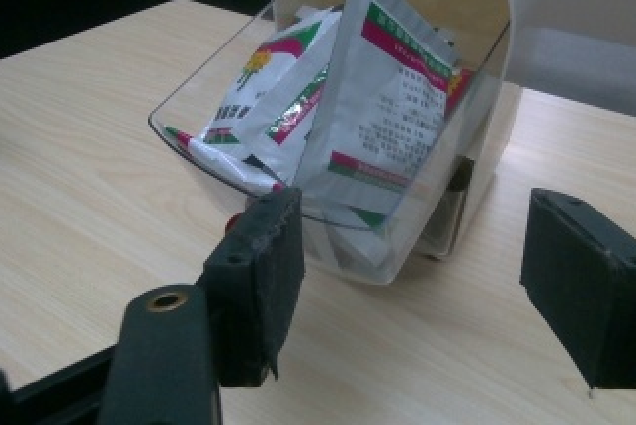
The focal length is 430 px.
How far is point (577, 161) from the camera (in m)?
0.405
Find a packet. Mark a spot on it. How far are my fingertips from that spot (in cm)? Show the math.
Where the fingertips would meet: pixel (408, 212), depth: about 11.2 cm
Packet: pixel (380, 117), depth: about 16.3 cm
Ahead = object depth - fingertip depth = 16.3 - 11.2 = 5.1 cm
Right of the fingertips: about -0.7 cm
Down from the fingertips: about -3.3 cm
Distance = sqrt(ahead^2 + right^2 + down^2) = sqrt(5.1^2 + (-0.7)^2 + (-3.3)^2) = 6.1 cm
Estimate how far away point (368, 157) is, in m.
0.159
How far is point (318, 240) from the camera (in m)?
0.175
